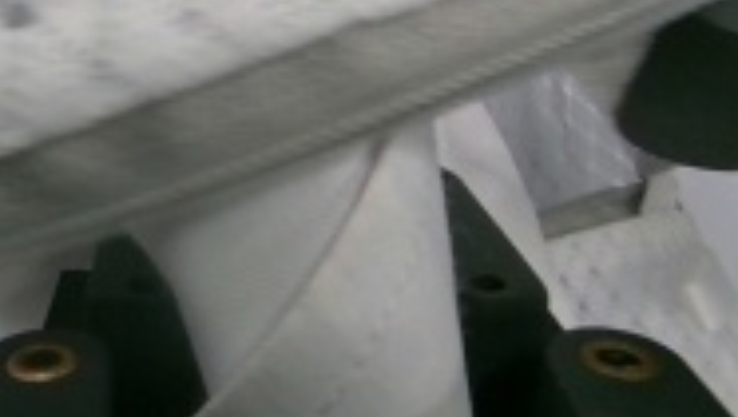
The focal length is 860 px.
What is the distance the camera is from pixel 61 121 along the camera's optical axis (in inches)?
2.40

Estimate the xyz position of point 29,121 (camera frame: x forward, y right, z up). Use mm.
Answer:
(61, -25, 6)

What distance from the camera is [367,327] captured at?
0.064 m

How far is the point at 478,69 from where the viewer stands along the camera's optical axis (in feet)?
0.223

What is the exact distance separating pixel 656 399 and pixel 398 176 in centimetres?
2.6

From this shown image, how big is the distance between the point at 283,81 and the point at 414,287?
1.8cm

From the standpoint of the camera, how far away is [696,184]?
0.935ft

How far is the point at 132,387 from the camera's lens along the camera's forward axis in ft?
0.241

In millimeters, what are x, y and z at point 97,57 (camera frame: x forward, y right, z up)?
(61, -20, 11)

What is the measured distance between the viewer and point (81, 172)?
6.3cm

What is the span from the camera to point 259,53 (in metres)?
0.061

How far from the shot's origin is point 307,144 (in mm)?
64

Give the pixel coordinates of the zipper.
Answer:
[49,172]
